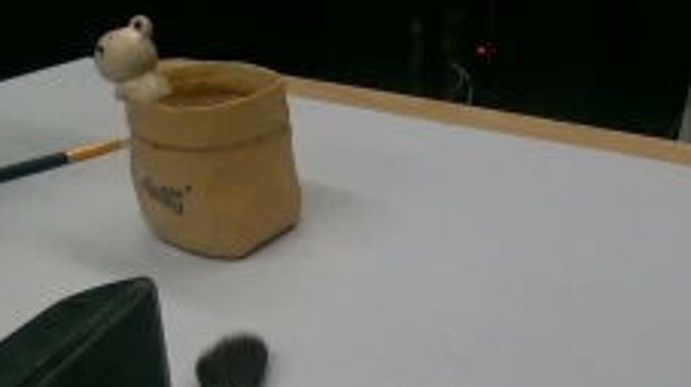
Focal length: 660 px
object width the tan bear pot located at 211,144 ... 3.0 inches
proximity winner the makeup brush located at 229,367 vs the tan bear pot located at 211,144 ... the makeup brush
